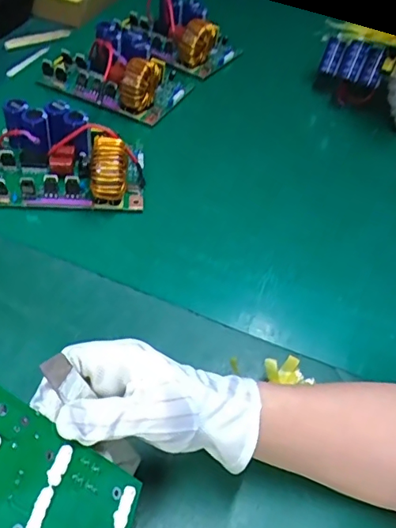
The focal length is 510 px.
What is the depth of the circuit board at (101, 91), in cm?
71.4
